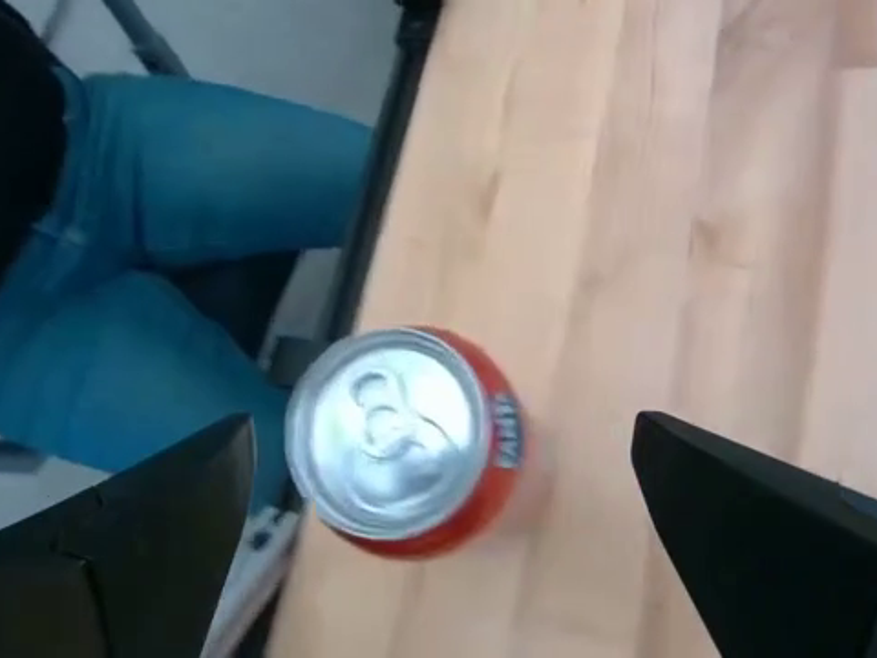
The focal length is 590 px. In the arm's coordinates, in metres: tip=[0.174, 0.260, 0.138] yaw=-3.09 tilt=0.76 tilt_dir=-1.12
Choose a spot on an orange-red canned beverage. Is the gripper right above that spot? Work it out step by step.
Orange-red canned beverage: at (410, 446)
Going straight down, the gripper lands at: (491, 454)
Gap right in the picture: about -0.019 m
Gap up in the picture: about 0.002 m
Picture right, in the arm's axes = (cos(yaw), sin(yaw)) = (cos(-3.09), sin(-3.09)) = (-0.999, -0.052)
Picture up, in the arm's axes = (-sin(yaw), cos(yaw)) = (0.052, -0.999)
Move = gap right * picture right + gap up * picture up = -0.019 * (-0.999, -0.052) + 0.002 * (0.052, -0.999) = (0.019, -0.001) m
Goal = tip + move = (0.174, 0.260) + (0.019, -0.001) = (0.193, 0.259) m
Length of the move = sqrt(0.019^2 + (-0.001)^2) = 0.019 m
Lined up (within 0.02 m)? 0.019 < 0.02, so yes
